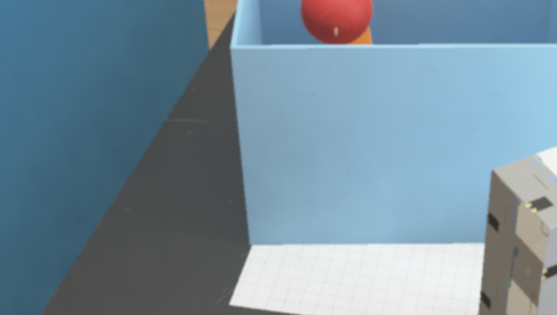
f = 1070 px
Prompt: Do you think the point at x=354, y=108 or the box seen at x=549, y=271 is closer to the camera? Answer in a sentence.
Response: Between the point at x=354, y=108 and the box seen at x=549, y=271, the lens is nearest to the box seen at x=549, y=271.

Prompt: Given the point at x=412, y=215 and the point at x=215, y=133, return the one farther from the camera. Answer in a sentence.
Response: Looking at the point at x=412, y=215 and the point at x=215, y=133, the one further back is the point at x=215, y=133.

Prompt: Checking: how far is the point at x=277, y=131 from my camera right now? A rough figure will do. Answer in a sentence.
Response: Measured from the camera, the point at x=277, y=131 is 920 mm away.

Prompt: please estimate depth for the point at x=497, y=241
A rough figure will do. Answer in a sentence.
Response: Measured from the camera, the point at x=497, y=241 is 788 mm away.

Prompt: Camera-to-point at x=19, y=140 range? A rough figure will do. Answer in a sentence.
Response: The point at x=19, y=140 has a depth from the camera of 1168 mm.

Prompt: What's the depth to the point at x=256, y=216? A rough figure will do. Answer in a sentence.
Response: The range from the camera to the point at x=256, y=216 is 983 mm.

